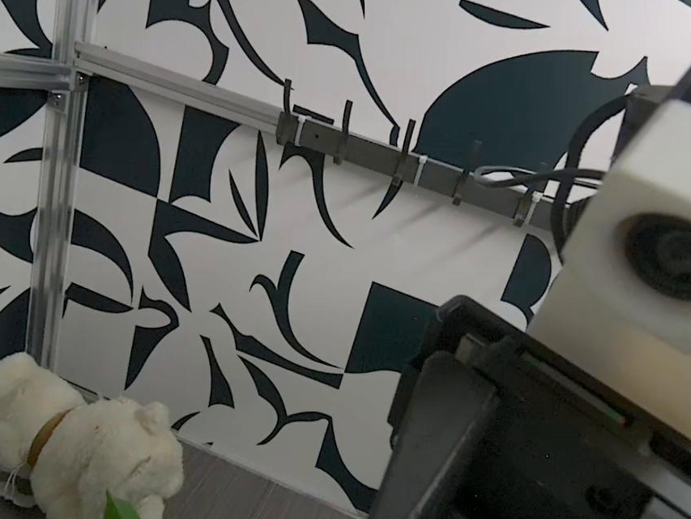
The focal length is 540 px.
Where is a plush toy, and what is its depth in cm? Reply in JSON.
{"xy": [100, 450], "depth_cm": 57.1}
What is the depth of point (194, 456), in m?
0.780
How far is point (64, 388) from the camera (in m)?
0.644
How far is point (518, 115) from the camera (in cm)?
64.7
